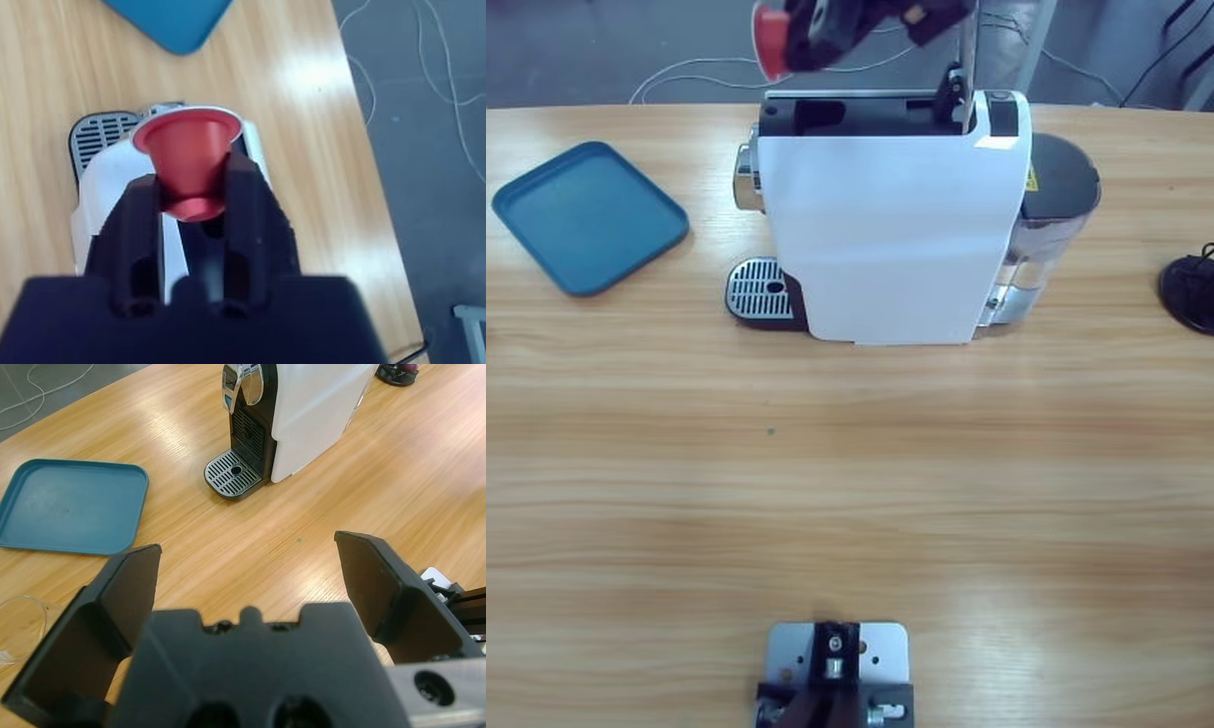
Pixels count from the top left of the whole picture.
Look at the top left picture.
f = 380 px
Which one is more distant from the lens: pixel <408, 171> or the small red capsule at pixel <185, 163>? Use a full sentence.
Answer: Given pixel <408, 171> and the small red capsule at pixel <185, 163>, the farther one from the lens is pixel <408, 171>.
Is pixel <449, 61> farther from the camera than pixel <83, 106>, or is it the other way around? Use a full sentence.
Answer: Of pixel <449, 61> and pixel <83, 106>, the one farther from the camera is pixel <449, 61>.
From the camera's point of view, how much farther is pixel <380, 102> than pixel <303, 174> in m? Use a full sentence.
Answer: Compared with pixel <303, 174>, pixel <380, 102> is farther from the lens by 1.252 metres.
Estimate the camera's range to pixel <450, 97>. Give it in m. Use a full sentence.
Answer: The estimated depth of pixel <450, 97> from the camera is 1.985 metres.
